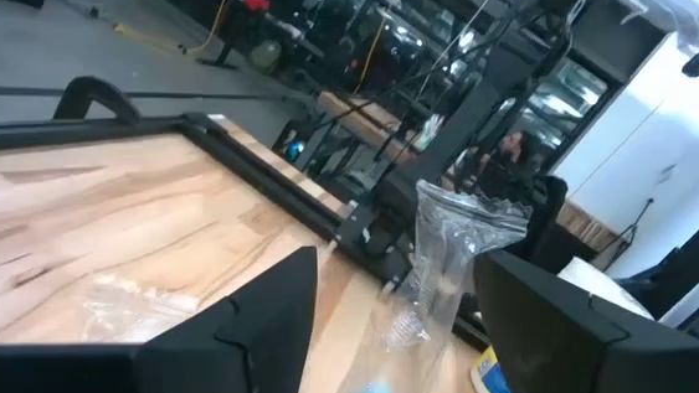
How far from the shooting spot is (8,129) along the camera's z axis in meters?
0.408

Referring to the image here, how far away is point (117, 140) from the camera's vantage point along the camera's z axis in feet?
1.735

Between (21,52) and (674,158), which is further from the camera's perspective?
(674,158)

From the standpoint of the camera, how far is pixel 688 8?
3686mm

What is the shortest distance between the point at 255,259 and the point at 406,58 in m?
4.577

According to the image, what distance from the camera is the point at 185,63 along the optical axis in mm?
3926

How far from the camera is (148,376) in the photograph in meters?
0.036

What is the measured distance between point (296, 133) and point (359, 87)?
2.311 meters

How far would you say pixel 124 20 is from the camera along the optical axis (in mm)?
3910

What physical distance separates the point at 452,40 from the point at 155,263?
4798 millimetres

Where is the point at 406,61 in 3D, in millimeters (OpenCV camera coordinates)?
(672, -1588, 4679)

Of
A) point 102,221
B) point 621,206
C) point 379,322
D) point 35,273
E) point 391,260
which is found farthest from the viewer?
point 621,206

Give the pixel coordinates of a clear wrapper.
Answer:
(459, 241)

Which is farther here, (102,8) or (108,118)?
(102,8)

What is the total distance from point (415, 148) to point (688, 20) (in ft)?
12.628

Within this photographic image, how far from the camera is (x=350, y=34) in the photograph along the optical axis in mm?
4619

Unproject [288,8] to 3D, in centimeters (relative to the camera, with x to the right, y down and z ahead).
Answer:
(-69.1, -215.2, 457.4)

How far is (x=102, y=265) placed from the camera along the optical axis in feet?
1.160
